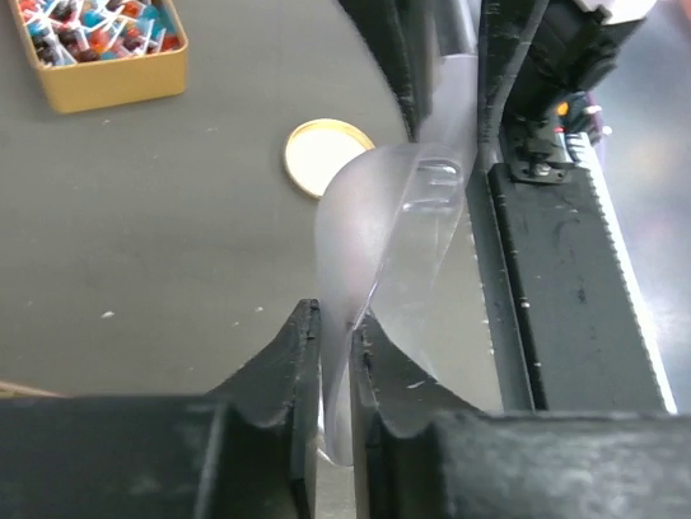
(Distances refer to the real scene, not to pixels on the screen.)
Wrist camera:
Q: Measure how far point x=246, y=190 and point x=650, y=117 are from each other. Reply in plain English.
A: Taking depth into account, point x=246, y=190 and point x=650, y=117 are 50.4 cm apart.
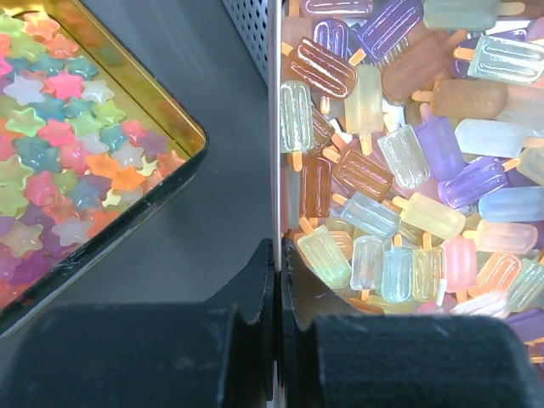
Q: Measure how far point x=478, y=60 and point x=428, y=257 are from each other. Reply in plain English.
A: Taking depth into account, point x=478, y=60 and point x=428, y=257 are 8.9 cm apart.
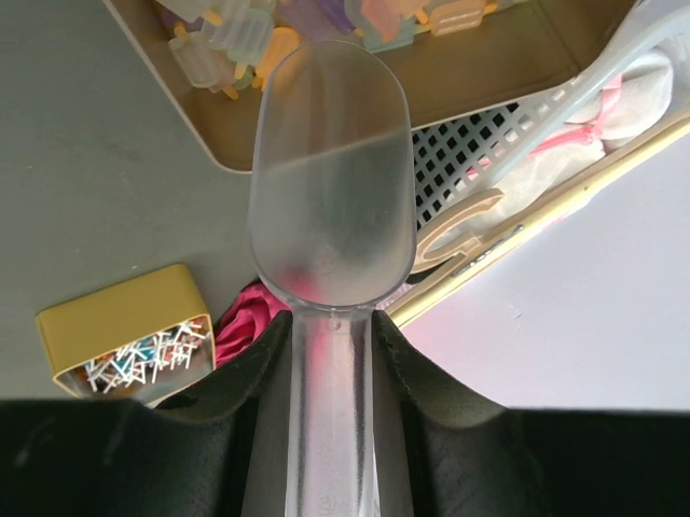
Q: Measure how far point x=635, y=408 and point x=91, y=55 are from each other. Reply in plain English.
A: Taking depth into account, point x=635, y=408 and point x=91, y=55 are 53.4 cm apart.
